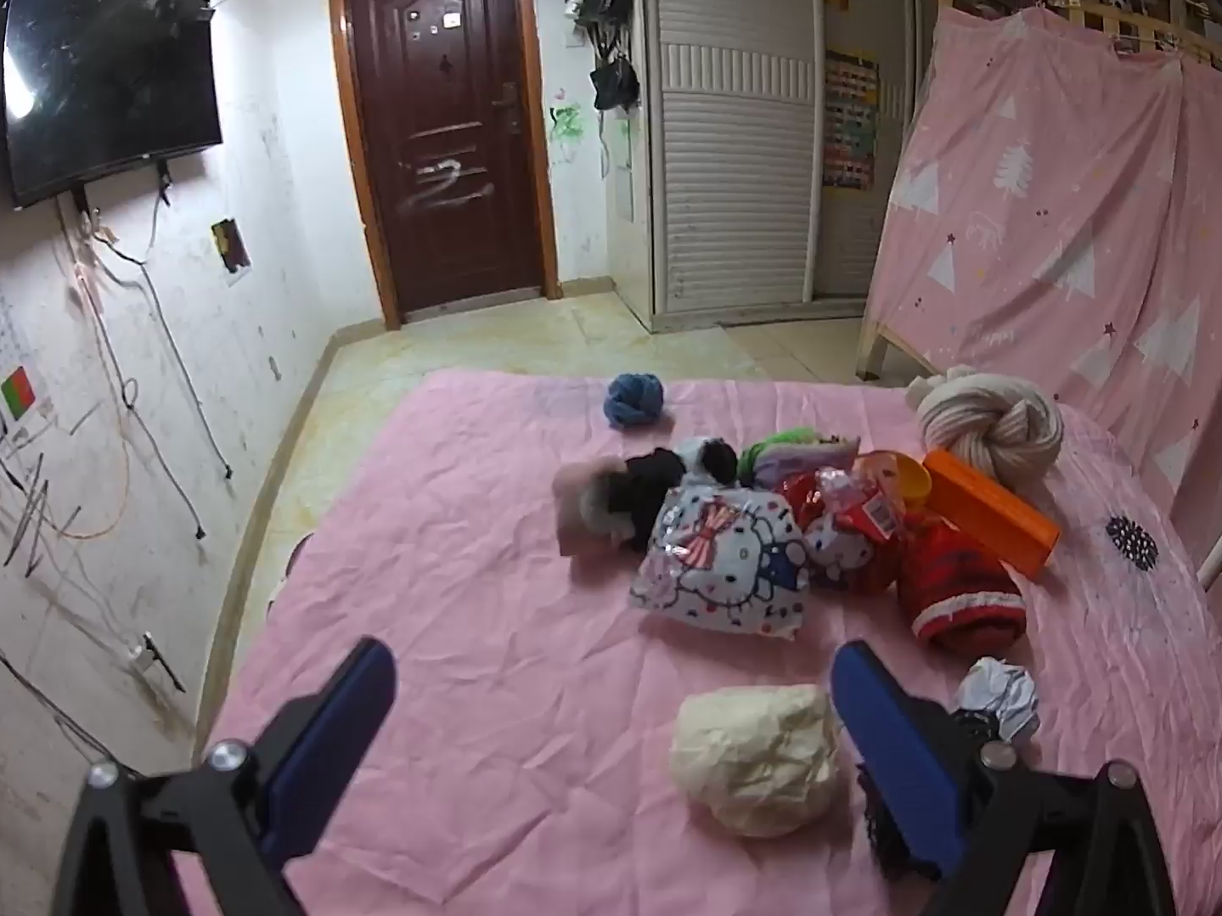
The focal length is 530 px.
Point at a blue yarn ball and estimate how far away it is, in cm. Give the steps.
Location: (635, 399)
Edges: (603, 402), (664, 402)
Apparent size = 664 − 603 = 61 px
True size ≈ 3.8 cm
Depth = focal length × true size ÷ apparent size = 530 × 3.8 ÷ 61 = 33.0 cm
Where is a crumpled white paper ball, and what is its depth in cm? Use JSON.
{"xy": [999, 700], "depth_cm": 14.5}
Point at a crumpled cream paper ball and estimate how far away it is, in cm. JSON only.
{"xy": [757, 760], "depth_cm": 13.5}
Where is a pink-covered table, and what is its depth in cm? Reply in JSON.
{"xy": [475, 734], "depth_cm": 17.5}
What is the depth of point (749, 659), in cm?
19.6
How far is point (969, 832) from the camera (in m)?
0.051
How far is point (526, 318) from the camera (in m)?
2.316
